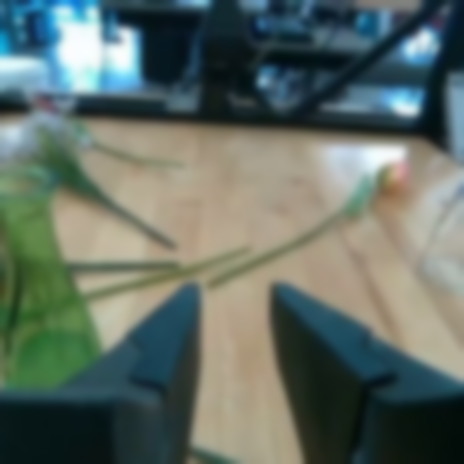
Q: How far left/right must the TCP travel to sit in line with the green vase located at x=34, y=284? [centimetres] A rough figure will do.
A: 9cm left
